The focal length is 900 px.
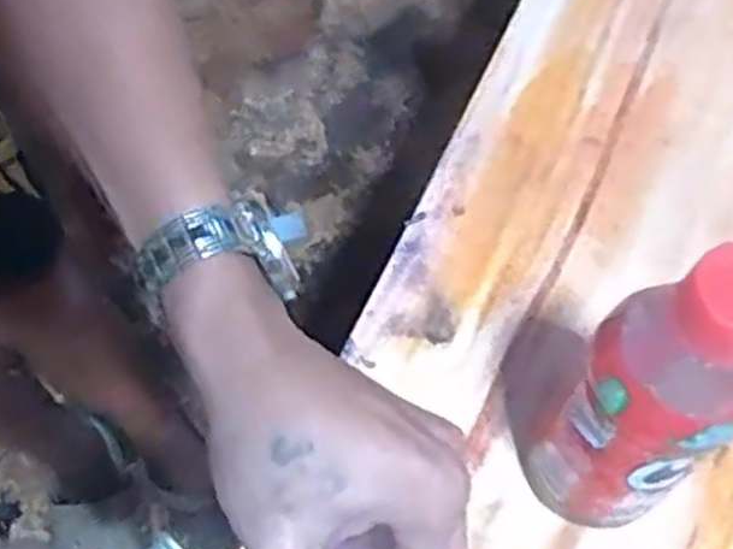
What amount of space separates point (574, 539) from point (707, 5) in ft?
1.054

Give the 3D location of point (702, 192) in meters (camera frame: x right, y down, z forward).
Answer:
(0.166, -0.040, 0.466)

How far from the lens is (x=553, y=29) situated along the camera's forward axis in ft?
1.725

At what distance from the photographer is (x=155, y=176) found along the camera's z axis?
32.4cm

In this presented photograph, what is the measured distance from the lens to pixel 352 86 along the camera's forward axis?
61.53 inches

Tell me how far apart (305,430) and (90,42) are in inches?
6.25

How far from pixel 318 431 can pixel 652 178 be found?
253 millimetres

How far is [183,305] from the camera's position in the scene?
12.45 inches

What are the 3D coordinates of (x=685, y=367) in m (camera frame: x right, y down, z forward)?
(0.097, 0.029, 0.283)

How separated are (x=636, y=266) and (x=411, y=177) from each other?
1.067m

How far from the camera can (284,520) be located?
30.6 centimetres

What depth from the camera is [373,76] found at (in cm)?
157.6

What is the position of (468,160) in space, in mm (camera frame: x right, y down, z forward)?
(52, -59, 483)

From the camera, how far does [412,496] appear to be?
31.6cm

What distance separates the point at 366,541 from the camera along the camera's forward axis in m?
0.361

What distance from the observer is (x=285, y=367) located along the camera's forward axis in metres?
0.317
